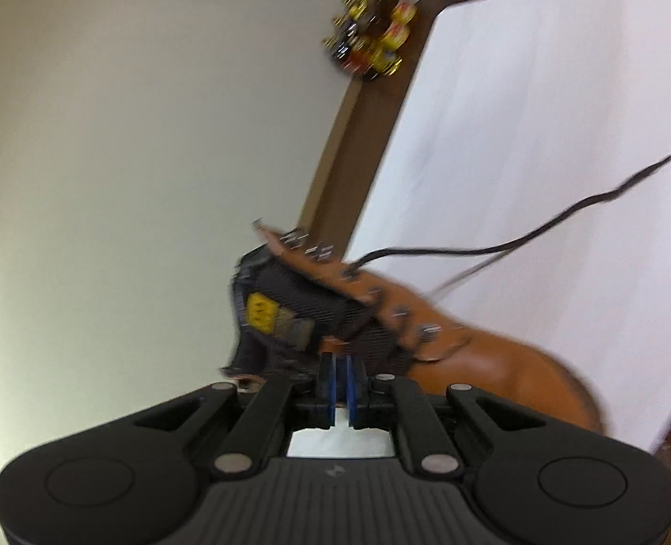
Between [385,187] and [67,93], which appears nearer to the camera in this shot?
[385,187]

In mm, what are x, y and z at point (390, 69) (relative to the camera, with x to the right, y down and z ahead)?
(295, -1097, 1659)

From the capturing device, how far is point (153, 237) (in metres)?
1.634

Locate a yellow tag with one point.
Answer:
[262, 312]

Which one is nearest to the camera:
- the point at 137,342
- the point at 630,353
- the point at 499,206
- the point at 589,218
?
the point at 630,353

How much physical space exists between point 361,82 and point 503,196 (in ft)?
6.343

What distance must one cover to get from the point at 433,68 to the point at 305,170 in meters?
1.629

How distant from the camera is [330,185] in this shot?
1934mm

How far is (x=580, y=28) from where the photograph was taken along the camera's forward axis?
205 millimetres

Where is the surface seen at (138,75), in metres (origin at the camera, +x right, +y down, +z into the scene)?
(-0.965, -0.972, 1.333)

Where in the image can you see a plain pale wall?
(122,149)

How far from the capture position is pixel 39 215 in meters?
1.288

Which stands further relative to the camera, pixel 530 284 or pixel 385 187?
pixel 385 187

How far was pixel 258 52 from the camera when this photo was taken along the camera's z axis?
62.18 inches

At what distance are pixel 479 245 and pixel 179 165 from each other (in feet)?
5.480

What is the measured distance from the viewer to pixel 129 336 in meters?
1.702

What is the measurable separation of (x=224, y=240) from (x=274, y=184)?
0.408 m

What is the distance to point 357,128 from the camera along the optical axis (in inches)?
72.25

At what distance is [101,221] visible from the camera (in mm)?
1475
